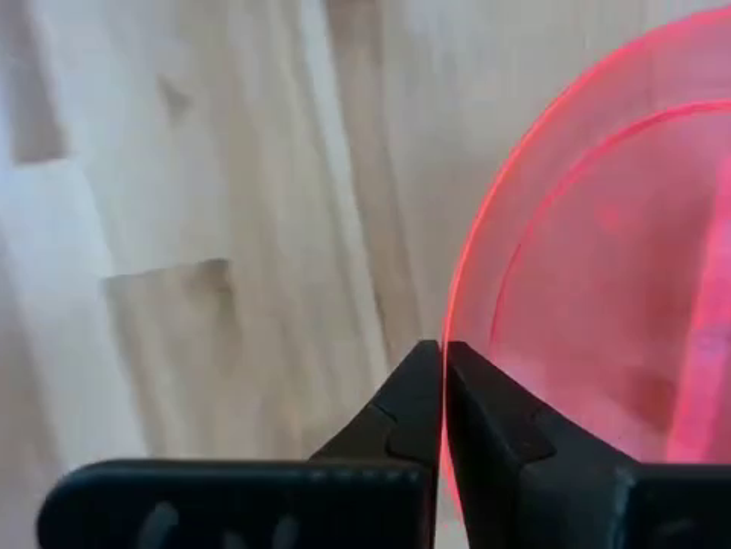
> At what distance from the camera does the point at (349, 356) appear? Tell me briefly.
16.6 centimeters, roughly.
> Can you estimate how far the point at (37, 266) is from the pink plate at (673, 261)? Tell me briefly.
Looks like 20.8 centimeters.
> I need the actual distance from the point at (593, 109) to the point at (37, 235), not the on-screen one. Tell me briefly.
Around 18.6 centimeters, point to point.
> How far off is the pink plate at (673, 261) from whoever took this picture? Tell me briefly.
Roughly 14.2 centimeters from the viewpoint.
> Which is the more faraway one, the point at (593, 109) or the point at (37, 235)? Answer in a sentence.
That's the point at (37, 235).
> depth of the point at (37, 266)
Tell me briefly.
Maybe 17.6 centimeters.
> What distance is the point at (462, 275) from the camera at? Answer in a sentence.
It's roughly 15.5 centimeters from the lens.
